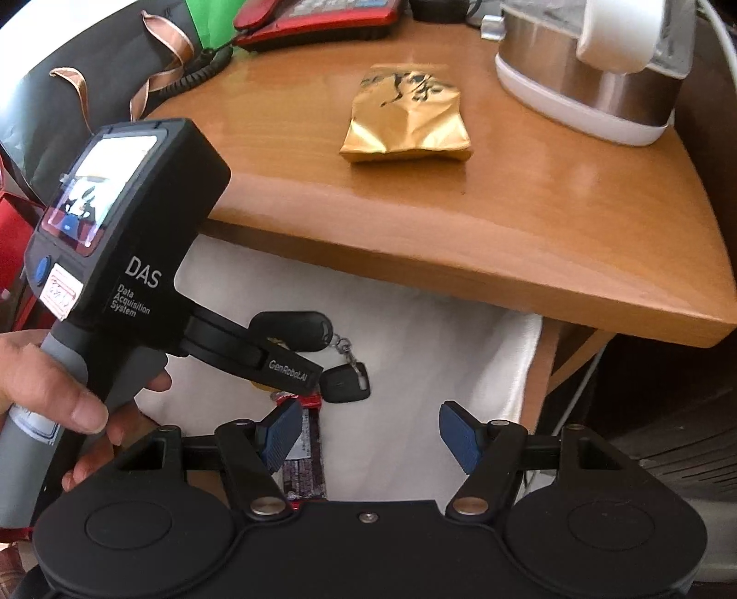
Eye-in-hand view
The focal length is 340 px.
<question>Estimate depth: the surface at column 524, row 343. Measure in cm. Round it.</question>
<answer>16 centimetres</answer>
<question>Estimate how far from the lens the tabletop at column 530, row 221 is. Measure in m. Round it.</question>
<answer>0.12 metres</answer>
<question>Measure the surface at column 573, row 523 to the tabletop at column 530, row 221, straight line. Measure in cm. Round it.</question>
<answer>11 centimetres</answer>
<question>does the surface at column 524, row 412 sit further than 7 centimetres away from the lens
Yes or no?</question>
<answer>Yes</answer>
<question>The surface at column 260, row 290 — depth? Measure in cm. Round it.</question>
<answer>27 centimetres</answer>
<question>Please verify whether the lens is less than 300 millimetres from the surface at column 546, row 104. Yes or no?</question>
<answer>Yes</answer>
